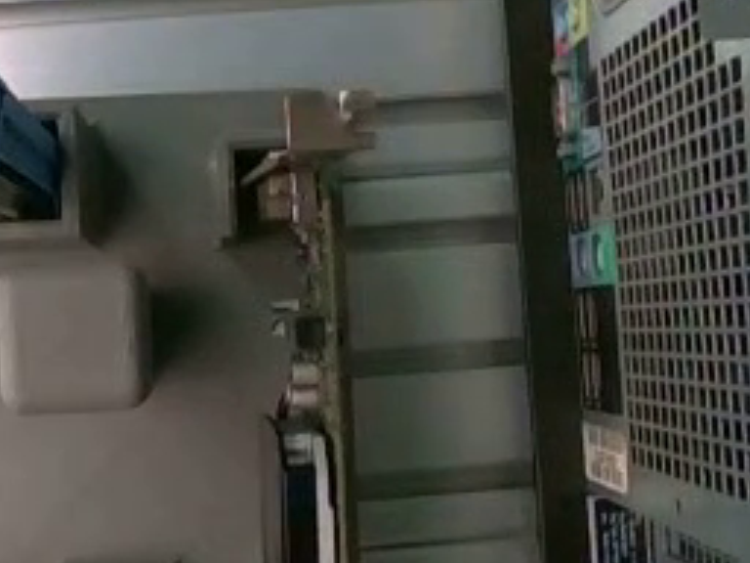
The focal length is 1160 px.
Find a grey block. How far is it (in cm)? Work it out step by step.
Pixel: (71, 321)
Edge pixels: (71, 265), (71, 411)
Size in pixels = 411 − 265 = 146 px
True size ≈ 2.8 cm
Depth = focal length × true size / size in pixels = 1160 × 2.8 / 146 = 22.2 cm
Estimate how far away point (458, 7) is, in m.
0.367
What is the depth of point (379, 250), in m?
0.371
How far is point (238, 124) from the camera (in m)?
0.363
